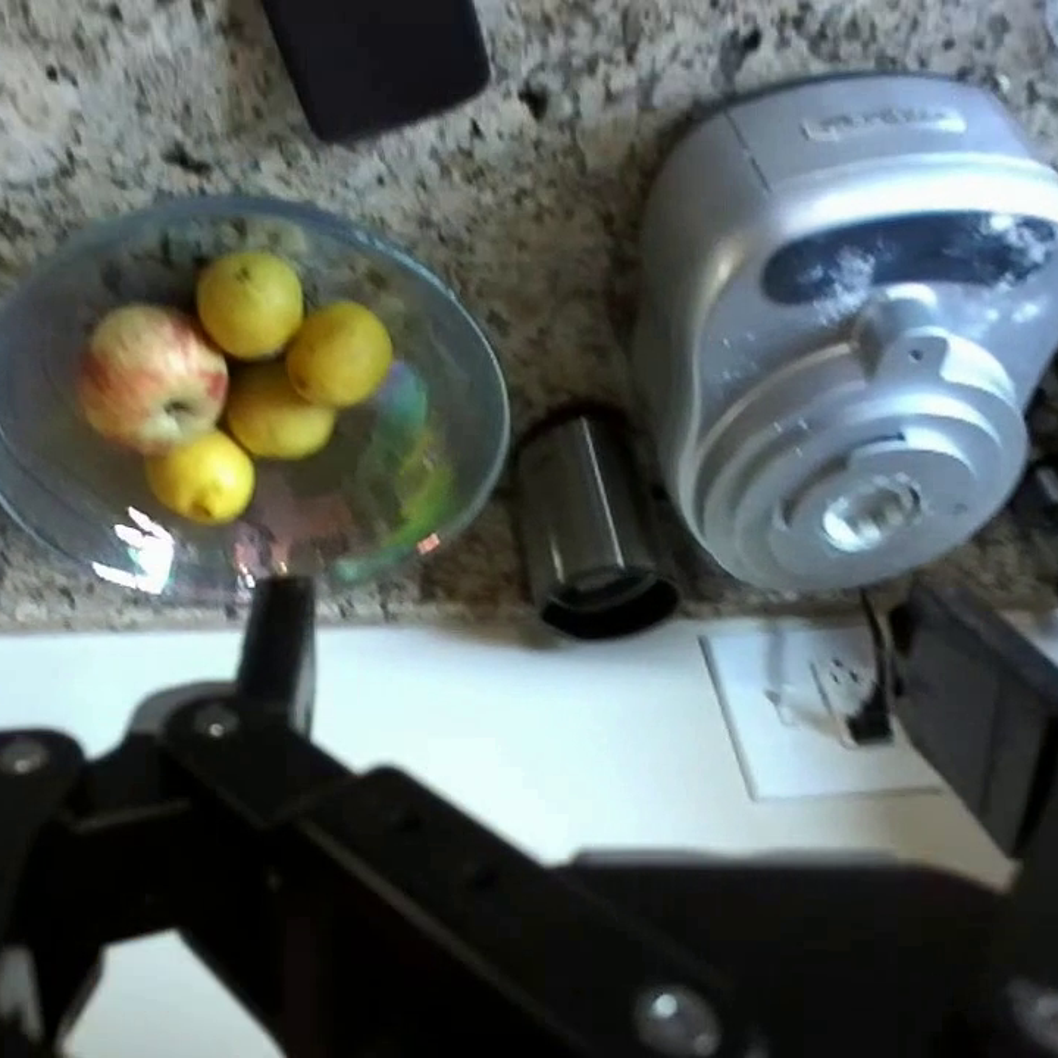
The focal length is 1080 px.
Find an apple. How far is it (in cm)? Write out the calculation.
Position in the image: (153, 376)
Edge pixels: (84, 352), (223, 408)
Size in the image = √((223 - 84)² + (408 - 352)²) = 150 px
Real size ≈ 8.3 cm
Distance = focal length × real size / size in the image = 1080 × 8.3 / 150 = 59.8 cm
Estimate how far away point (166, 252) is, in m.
0.57
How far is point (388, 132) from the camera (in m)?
0.57
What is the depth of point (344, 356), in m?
0.61
